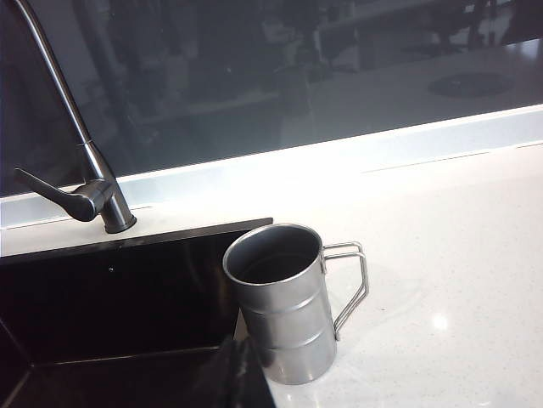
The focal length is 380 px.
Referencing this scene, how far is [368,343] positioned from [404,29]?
41.9cm

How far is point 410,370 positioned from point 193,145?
0.460 metres

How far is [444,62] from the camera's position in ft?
1.792

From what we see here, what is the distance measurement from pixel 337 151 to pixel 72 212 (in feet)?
1.266

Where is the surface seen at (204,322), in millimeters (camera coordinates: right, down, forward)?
(-109, 182, 588)

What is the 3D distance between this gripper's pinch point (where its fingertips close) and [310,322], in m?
0.192

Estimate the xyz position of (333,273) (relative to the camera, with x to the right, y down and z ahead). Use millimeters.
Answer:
(61, 75, 413)

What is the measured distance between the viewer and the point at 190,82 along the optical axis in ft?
1.889

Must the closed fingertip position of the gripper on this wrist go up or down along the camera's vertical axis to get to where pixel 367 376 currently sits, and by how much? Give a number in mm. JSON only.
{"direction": "down", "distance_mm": 97}

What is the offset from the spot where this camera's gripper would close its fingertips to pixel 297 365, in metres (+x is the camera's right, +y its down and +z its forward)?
(0.025, 0.087, 0.198)

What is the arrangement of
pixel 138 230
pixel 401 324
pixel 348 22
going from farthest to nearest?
1. pixel 138 230
2. pixel 348 22
3. pixel 401 324

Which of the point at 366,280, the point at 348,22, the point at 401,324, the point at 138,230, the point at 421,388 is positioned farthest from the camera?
the point at 138,230

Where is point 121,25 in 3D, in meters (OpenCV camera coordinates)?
(-0.215, -0.247, 0.540)

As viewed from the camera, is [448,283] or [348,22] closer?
[448,283]

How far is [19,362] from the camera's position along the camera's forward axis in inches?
24.29

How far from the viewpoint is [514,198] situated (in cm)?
46.5

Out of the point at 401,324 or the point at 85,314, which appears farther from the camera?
the point at 85,314

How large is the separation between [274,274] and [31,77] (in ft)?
1.664

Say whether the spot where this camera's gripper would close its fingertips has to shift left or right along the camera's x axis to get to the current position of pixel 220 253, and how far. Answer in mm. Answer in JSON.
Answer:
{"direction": "left", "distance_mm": 68}

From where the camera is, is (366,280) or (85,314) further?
(85,314)

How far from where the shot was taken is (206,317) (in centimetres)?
58.3

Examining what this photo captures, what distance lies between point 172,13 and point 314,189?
317 millimetres

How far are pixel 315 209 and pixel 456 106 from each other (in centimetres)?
26.3

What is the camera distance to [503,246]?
39.7cm

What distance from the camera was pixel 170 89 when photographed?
0.582 metres

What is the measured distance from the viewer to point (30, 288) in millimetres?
568

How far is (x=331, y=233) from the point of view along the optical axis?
47.9cm
